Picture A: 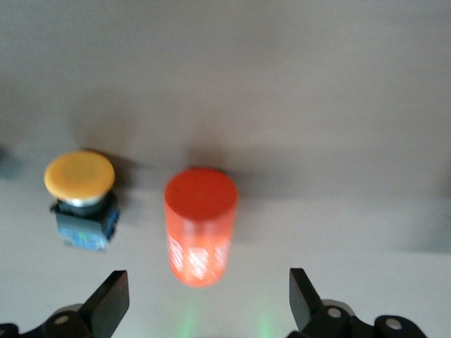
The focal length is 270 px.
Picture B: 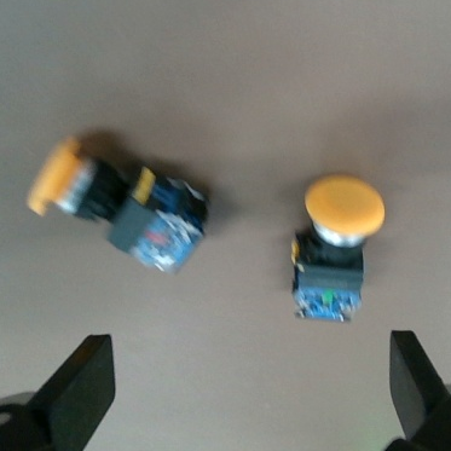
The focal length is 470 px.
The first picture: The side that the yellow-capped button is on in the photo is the left.
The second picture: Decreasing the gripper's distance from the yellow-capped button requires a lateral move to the right.
